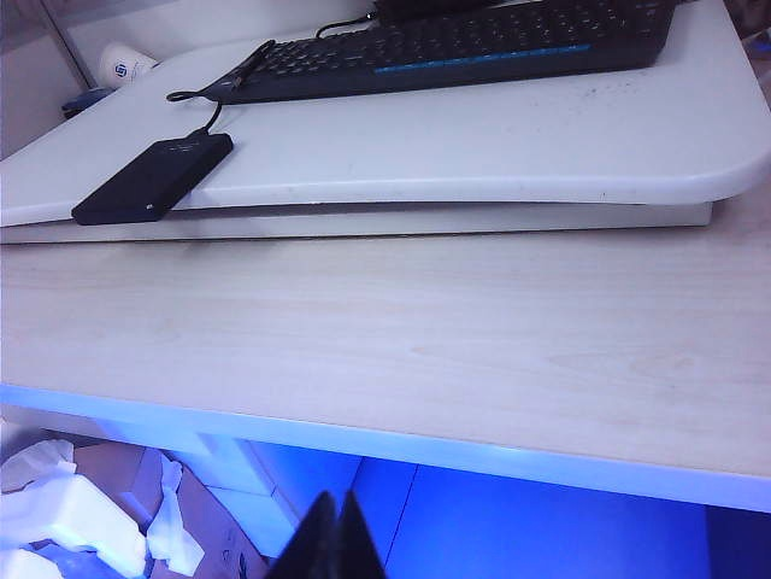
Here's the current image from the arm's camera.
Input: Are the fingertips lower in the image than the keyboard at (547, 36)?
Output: Yes.
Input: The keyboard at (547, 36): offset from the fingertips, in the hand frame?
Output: 12.4 centimetres to the right, 2.3 centimetres up and 41.9 centimetres forward from the fingertips.
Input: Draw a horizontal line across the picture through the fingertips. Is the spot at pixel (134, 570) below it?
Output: Yes.
